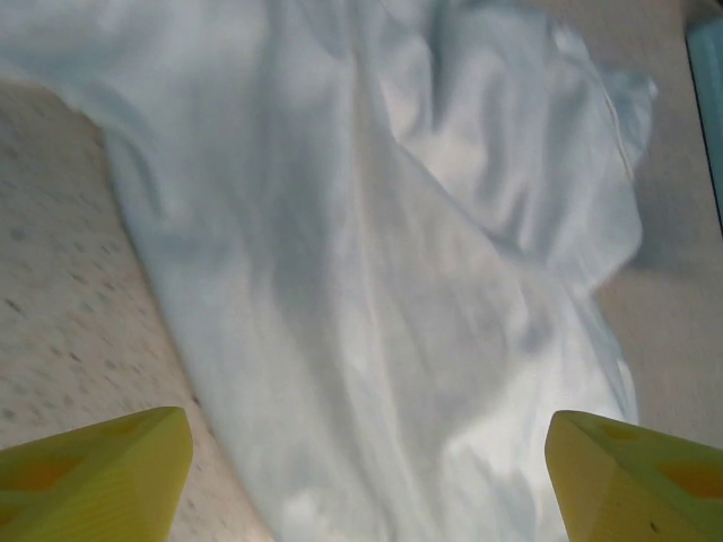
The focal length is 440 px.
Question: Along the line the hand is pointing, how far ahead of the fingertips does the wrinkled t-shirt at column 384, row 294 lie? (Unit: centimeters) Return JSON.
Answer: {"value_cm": 12.5}

